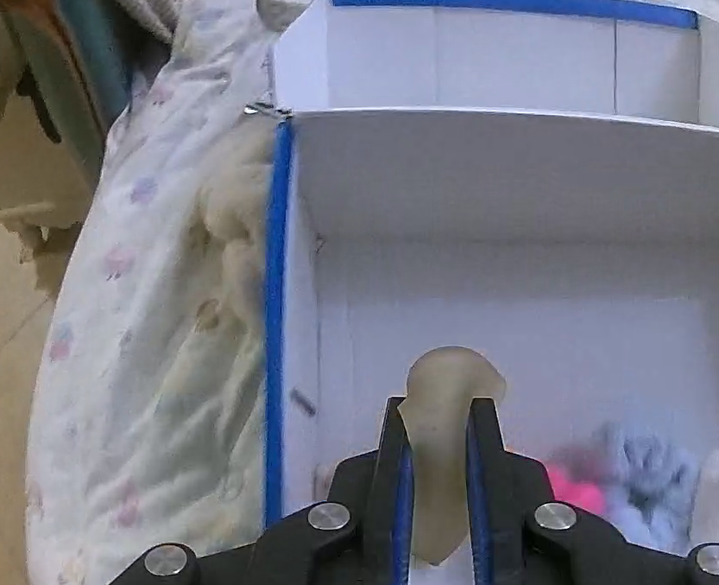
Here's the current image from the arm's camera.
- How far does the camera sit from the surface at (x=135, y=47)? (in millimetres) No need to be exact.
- 498 mm
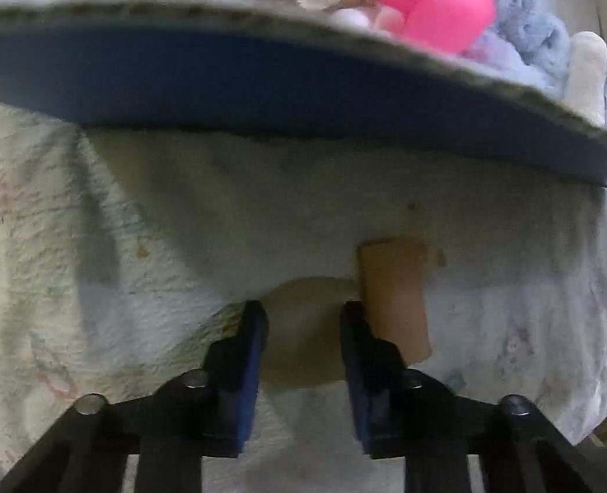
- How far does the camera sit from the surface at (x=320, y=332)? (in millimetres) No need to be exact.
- 131 mm
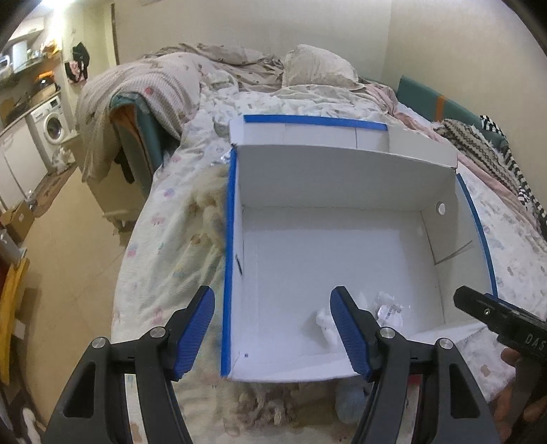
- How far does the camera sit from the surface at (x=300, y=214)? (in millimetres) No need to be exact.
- 332 mm
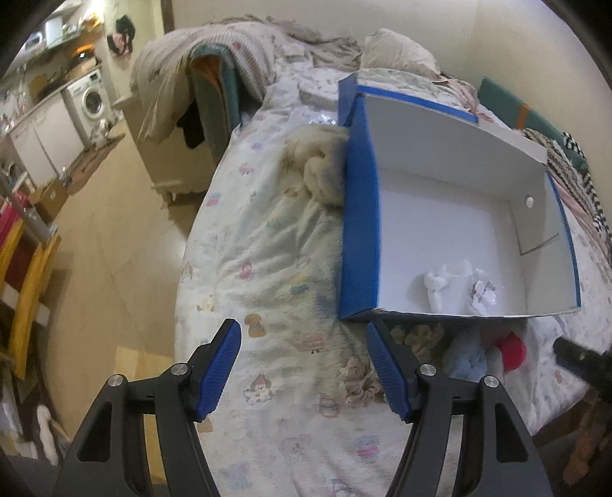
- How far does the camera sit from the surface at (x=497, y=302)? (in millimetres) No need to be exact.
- 255 mm
